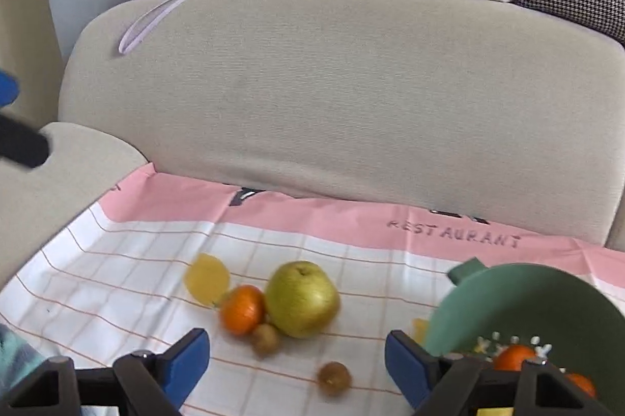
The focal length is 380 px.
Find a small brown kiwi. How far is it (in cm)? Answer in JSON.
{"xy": [333, 379], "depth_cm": 27.9}
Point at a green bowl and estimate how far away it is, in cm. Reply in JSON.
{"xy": [522, 301], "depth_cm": 28.5}
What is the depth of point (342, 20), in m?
0.434
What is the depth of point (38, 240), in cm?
41.4
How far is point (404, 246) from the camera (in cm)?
40.8
